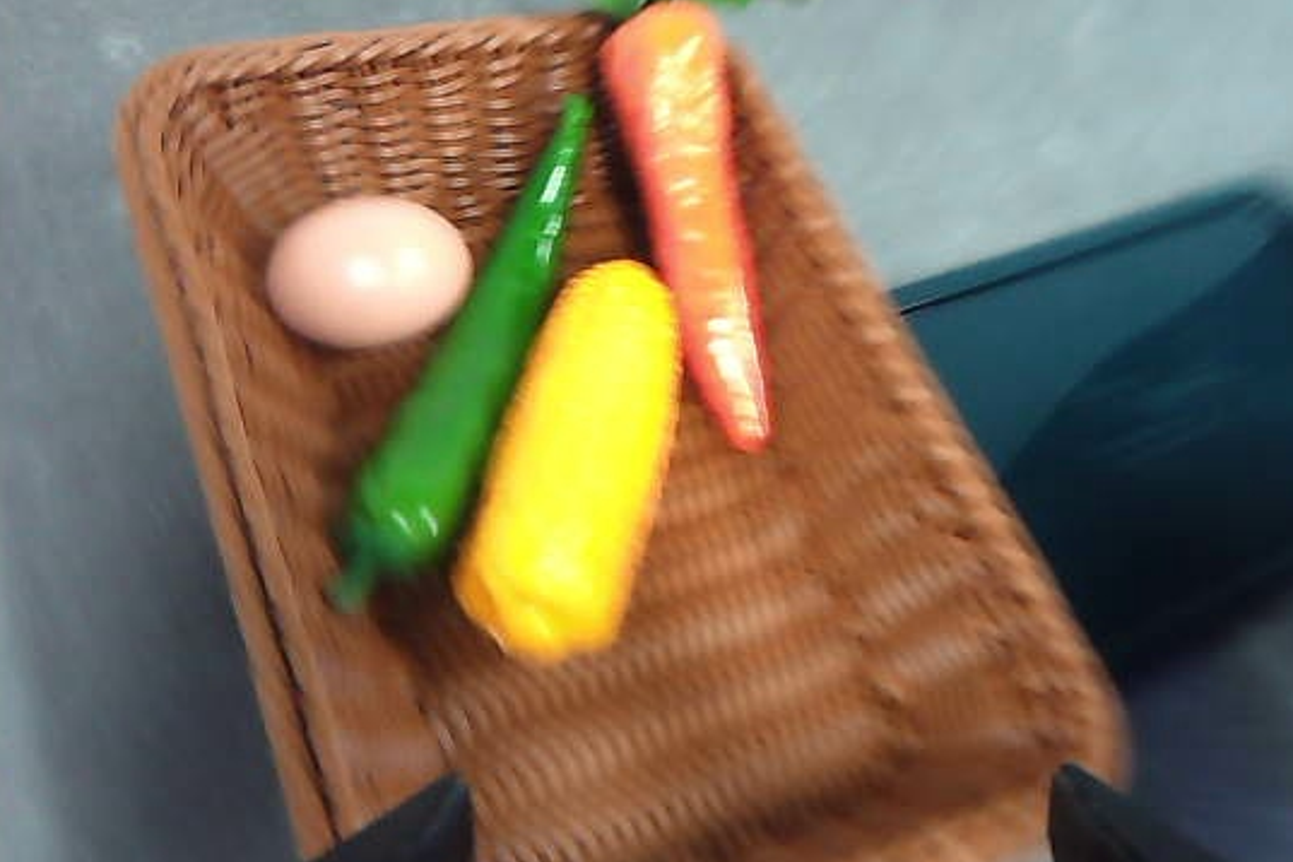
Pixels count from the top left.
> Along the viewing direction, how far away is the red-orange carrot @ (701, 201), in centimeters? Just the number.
35.0
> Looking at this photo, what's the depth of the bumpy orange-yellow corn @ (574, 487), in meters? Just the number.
0.296
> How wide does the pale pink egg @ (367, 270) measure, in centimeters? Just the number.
6.0
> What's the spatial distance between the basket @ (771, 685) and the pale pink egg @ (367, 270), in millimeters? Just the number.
173
